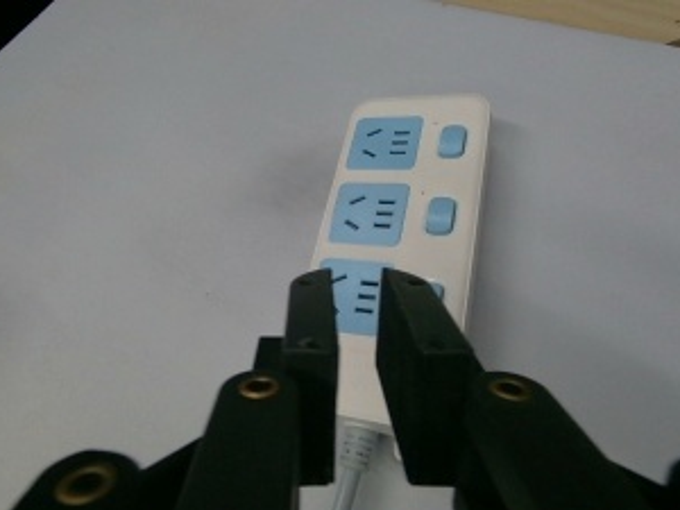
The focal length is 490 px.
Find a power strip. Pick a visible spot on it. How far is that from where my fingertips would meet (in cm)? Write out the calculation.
Where the fingertips would meet: at (344, 300), depth ~ 11.2 cm
Power strip: at (400, 221), depth ~ 21.9 cm
Forward = object depth - fingertip depth = 21.9 - 11.2 = 10.7 cm
Right of the fingertips ~ 3.3 cm
Down from the fingertips ~ -2.9 cm
Distance = sqrt(forward**2 + right**2 + down**2) = sqrt(10.7**2 + 3.3**2 + (-2.9)**2) = 11.6 cm
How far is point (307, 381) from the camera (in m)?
0.077
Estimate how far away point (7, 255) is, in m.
0.339
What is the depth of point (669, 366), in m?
0.185
